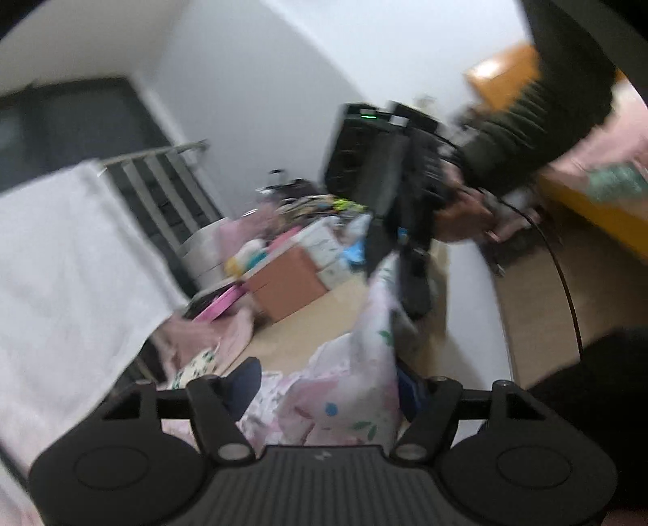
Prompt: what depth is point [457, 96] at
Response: 1.169 m.

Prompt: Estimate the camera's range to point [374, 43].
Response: 1.027 m.

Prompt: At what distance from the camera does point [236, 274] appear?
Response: 0.764 m.

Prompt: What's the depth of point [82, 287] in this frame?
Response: 0.652 m.

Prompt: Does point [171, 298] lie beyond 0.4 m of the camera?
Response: Yep.

